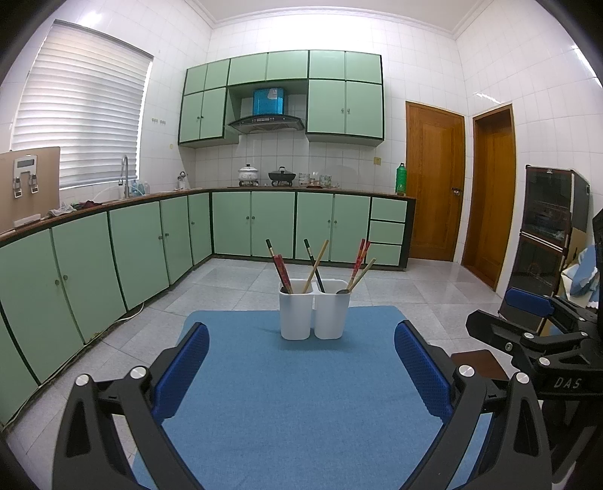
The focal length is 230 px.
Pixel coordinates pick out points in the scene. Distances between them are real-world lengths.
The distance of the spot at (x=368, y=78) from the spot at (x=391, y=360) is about 2.5 metres.
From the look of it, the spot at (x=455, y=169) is 2.3 metres from the camera.
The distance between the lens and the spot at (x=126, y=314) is 1.2 metres.
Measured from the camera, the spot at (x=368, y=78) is 1.8 metres away.
